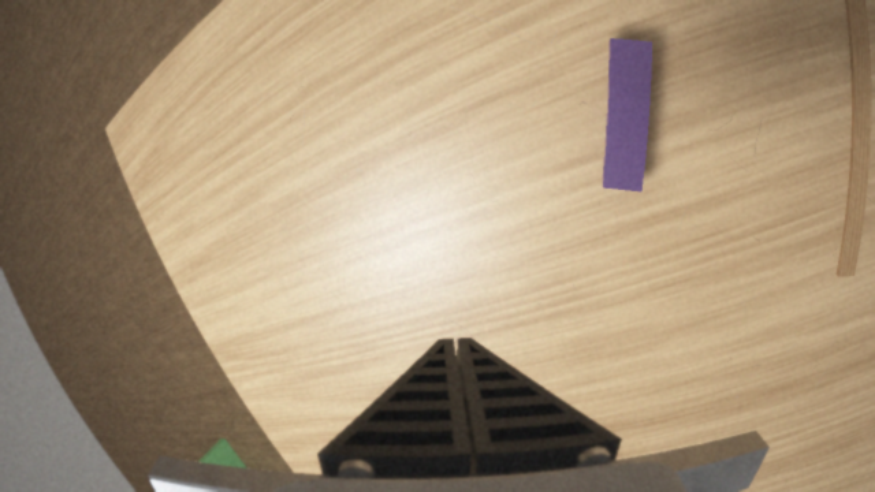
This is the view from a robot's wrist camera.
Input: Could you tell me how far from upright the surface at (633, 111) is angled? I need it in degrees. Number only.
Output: 90
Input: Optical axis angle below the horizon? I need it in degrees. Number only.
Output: 61
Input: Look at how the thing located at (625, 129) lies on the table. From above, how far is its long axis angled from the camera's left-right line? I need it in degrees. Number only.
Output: 89
